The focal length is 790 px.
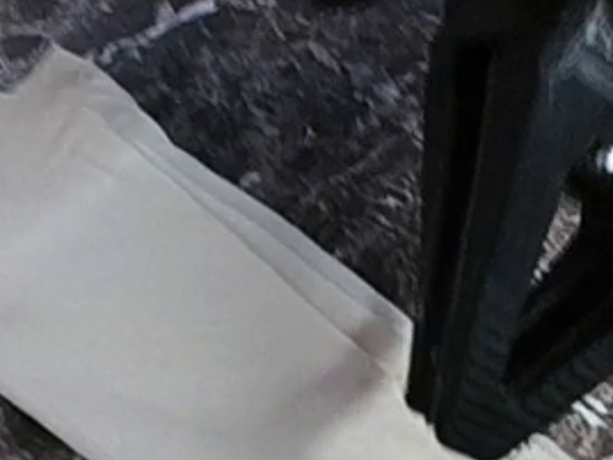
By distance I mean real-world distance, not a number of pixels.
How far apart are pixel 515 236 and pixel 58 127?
196 millimetres

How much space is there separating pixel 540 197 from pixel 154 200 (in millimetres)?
165

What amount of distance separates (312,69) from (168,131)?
0.209 ft

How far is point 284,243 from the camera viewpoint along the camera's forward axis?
0.863ft

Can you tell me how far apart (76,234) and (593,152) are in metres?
0.18

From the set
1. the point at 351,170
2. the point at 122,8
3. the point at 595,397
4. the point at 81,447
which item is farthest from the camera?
the point at 122,8

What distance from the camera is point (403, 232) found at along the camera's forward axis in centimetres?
27.3

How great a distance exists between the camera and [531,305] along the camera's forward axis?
6.33 inches

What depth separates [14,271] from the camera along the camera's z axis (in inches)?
9.61

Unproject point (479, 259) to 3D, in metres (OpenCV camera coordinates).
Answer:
(0.031, 0.005, 0.138)

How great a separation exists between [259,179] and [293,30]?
76 millimetres

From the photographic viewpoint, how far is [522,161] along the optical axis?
5.01 inches

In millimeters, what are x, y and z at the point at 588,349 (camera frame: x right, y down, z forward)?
(55, 22, 146)

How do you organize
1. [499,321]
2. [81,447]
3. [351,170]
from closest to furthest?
[499,321] → [81,447] → [351,170]

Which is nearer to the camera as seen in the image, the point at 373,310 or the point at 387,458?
the point at 387,458

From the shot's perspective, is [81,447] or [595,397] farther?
[595,397]

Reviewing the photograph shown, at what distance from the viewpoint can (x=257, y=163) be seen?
0.28 metres

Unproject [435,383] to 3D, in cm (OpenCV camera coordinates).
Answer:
(2.6, 3.0, 15.3)

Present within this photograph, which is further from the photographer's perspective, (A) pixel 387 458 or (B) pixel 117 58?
(B) pixel 117 58

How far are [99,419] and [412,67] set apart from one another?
0.612 ft

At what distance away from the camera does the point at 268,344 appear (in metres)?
0.24

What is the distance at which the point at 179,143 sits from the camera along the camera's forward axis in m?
0.28

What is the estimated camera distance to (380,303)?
10.05 inches
